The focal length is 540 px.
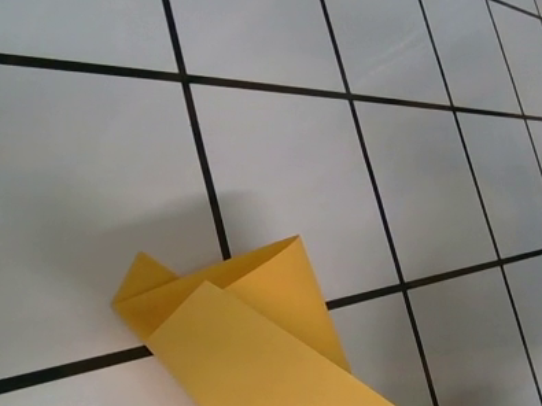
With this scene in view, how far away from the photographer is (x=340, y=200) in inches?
10.06

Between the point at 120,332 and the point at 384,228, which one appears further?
the point at 384,228

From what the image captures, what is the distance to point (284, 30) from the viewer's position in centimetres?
26.8

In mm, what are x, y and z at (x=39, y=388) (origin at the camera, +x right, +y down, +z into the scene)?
(-66, 52, 146)

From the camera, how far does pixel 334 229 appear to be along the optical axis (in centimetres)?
24.6

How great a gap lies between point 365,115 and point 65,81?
0.158 m

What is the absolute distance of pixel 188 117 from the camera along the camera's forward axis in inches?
8.39

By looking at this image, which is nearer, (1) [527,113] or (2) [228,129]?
(2) [228,129]

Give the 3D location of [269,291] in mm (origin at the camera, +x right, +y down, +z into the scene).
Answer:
(0, 29, 175)

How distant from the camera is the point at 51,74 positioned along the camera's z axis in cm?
18.2

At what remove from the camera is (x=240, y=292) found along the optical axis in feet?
0.550

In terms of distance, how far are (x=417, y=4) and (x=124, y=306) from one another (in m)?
0.289

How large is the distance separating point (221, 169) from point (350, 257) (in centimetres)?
7.4

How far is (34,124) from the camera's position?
17.2 centimetres

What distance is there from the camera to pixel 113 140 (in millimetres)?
188

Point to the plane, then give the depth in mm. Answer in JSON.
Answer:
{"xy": [268, 364], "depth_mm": 156}

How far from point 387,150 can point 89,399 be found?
0.652ft
